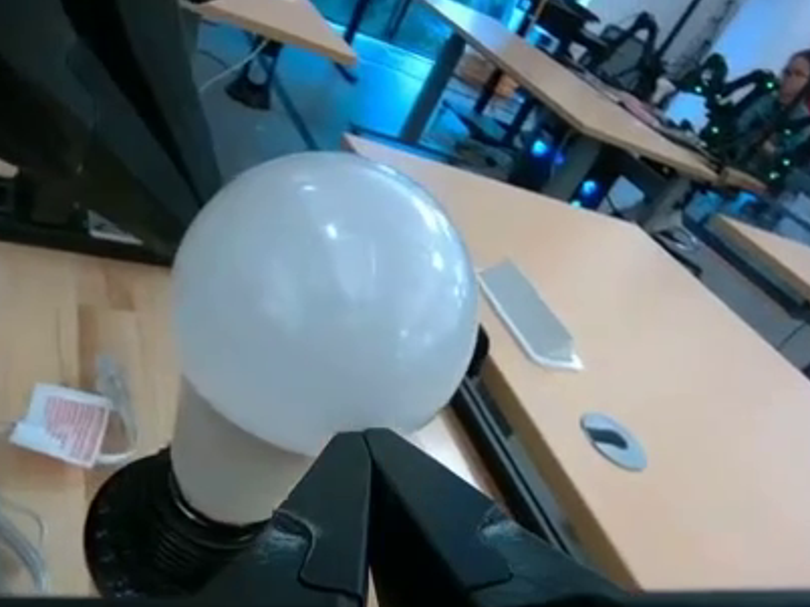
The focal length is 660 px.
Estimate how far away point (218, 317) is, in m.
0.11
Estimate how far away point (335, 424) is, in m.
0.11
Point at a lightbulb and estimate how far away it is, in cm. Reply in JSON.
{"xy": [323, 269], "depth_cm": 10.7}
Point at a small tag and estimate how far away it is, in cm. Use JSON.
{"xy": [59, 430], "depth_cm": 41.0}
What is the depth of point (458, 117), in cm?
378.6
